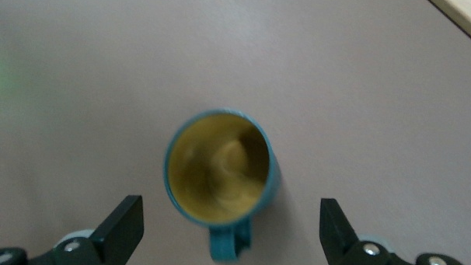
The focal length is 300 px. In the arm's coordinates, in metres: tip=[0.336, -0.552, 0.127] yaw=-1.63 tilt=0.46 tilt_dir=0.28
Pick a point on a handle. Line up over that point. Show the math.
Handle: at (230, 240)
Going straight down, the gripper lands at: (264, 210)
Error right in the image ≈ -0.015 m
Error up in the image ≈ -0.019 m
Image right, in the arm's axes = (cos(yaw), sin(yaw)) = (cos(-1.63), sin(-1.63)) = (-0.059, -0.998)
Image up, in the arm's axes = (-sin(yaw), cos(yaw)) = (0.998, -0.059)
Move = error right * image right + error up * image up = -0.015 * (-0.059, -0.998) + (-0.019) * (0.998, -0.059) = (-0.018, 0.016) m
Goal = tip + move = (0.336, -0.552) + (-0.018, 0.016) = (0.318, -0.536) m
Distance to move = sqrt((-0.018)^2 + 0.016^2) = 0.024 m
Lined up before the move (within 0.02 m)? 0.024 >= 0.02, so no
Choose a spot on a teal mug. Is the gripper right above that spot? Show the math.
Teal mug: at (221, 171)
Going straight down, the gripper lands at: (264, 210)
Error right in the image ≈ -0.042 m
Error up in the image ≈ 0.039 m
Image right, in the arm's axes = (cos(yaw), sin(yaw)) = (cos(-1.63), sin(-1.63)) = (-0.059, -0.998)
Image up, in the arm's axes = (-sin(yaw), cos(yaw)) = (0.998, -0.059)
Move = error right * image right + error up * image up = -0.042 * (-0.059, -0.998) + 0.039 * (0.998, -0.059) = (0.041, 0.040) m
Goal = tip + move = (0.336, -0.552) + (0.041, 0.040) = (0.377, -0.512) m
Distance to move = sqrt(0.041^2 + 0.040^2) = 0.057 m
Lined up (within 0.02 m)? 0.057 >= 0.02, so no
